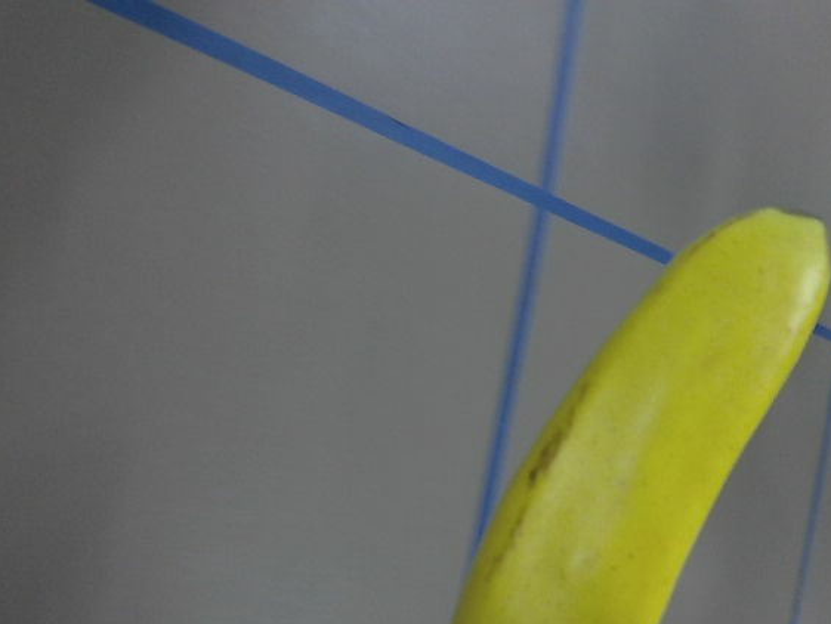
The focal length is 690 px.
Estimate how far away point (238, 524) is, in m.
0.299
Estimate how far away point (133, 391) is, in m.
0.268
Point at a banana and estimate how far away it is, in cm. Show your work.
Location: (608, 502)
Opposite edges: (546, 426), (711, 504)
Size in the image = sqrt((711 - 546)^2 + (504 - 426)^2) = 183 px
True size: about 3.1 cm
Distance = focal length * true size / size in the image = 690 * 3.1 / 183 = 11.7 cm
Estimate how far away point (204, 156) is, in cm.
27.4
